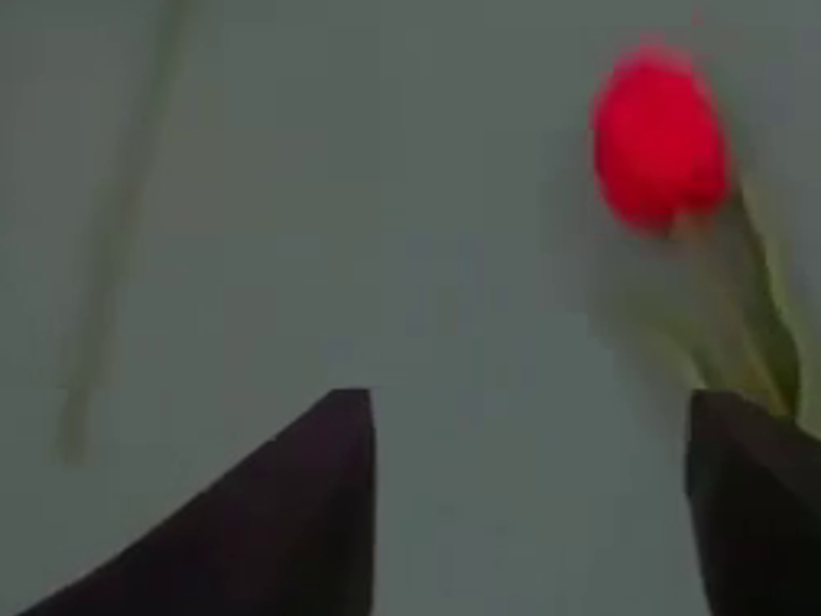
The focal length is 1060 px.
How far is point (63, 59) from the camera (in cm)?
38.8
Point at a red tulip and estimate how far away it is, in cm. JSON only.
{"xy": [660, 147], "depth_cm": 25.6}
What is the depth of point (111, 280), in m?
0.35
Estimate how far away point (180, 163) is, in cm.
35.3
